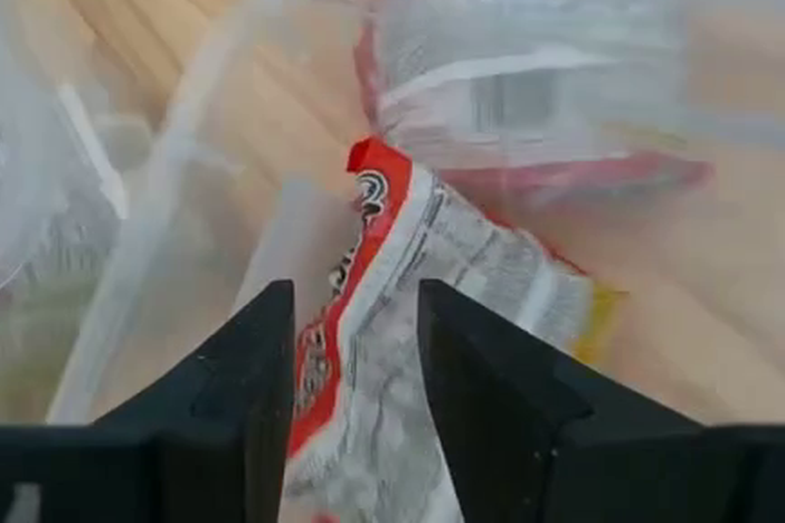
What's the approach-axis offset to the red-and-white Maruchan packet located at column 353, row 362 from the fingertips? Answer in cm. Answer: 4.8 cm
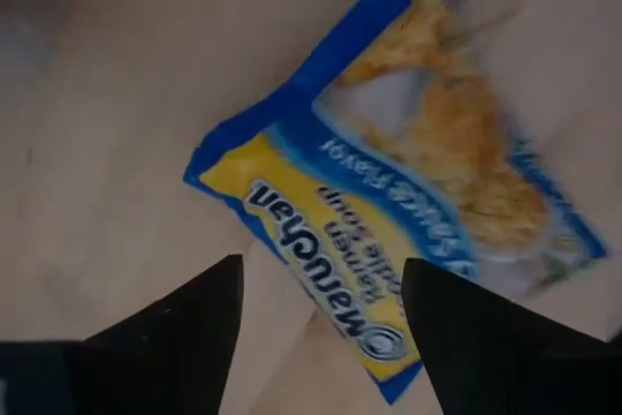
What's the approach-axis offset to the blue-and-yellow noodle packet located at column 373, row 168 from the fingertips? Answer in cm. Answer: 3.1 cm
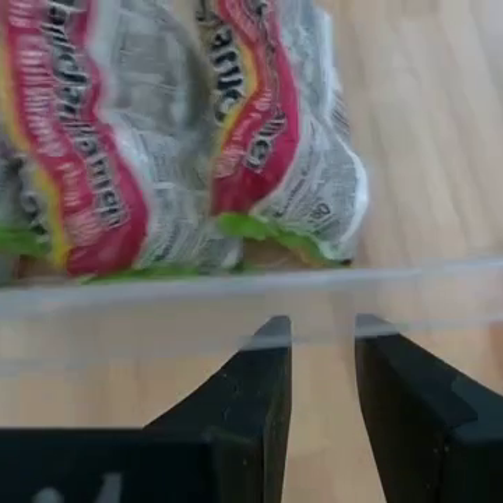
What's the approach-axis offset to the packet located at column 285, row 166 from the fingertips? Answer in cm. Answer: 5.5 cm
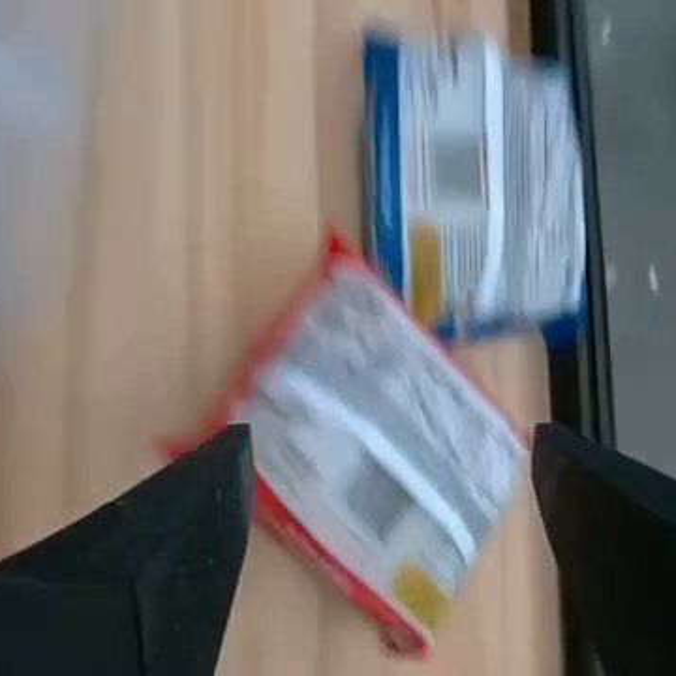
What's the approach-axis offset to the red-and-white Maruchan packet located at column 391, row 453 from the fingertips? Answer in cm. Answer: 9.7 cm
